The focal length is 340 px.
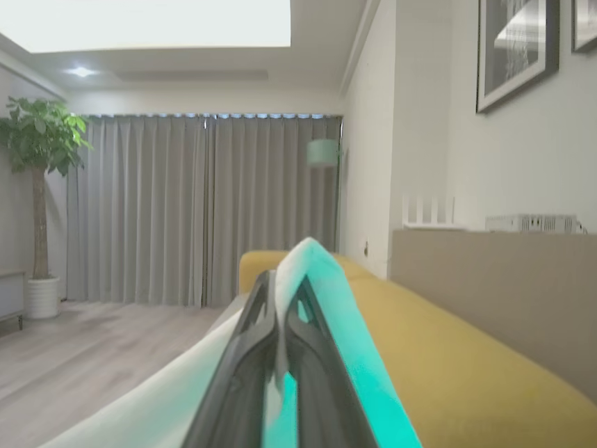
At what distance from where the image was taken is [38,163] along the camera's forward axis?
2920 mm

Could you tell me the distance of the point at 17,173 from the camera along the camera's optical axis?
2.930 metres

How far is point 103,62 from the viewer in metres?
3.208

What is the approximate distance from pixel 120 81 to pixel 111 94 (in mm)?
182

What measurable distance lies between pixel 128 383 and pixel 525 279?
6.233ft

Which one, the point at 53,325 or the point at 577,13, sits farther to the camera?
the point at 53,325

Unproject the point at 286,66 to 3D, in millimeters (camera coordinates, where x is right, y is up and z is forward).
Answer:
(-114, 1458, 3299)

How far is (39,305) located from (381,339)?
10.641ft

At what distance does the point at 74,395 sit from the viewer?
1.592 meters

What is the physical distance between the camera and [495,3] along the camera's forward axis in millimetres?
1313

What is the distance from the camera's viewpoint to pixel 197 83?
366.1cm

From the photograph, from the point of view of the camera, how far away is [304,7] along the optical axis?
2.451m

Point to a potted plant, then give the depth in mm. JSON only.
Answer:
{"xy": [35, 154], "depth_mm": 2861}

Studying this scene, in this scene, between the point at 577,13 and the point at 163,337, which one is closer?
the point at 577,13

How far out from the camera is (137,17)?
247.2cm

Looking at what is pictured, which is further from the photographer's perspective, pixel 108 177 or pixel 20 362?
pixel 108 177

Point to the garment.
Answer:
[347,349]

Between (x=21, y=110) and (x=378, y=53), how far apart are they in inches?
117.60

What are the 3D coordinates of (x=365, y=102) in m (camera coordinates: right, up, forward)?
(0.461, 0.839, 2.484)
